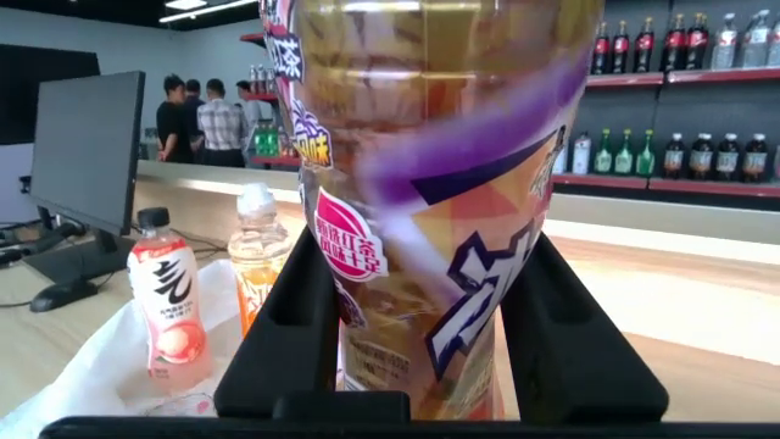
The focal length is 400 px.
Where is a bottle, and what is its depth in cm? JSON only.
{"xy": [161, 260], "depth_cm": 42.0}
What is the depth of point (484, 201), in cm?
6.5
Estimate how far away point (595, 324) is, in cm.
7.7
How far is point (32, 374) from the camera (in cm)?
50.1
